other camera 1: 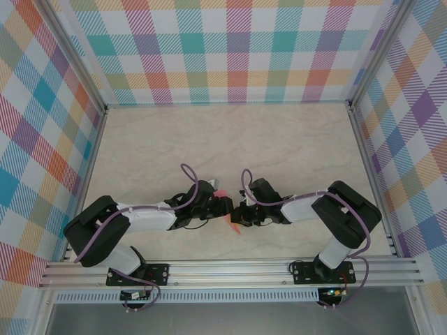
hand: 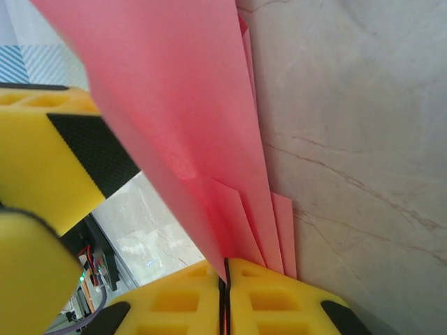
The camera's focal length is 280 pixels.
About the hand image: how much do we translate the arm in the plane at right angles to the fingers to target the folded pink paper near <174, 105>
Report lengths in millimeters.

left: 14, then up: 54

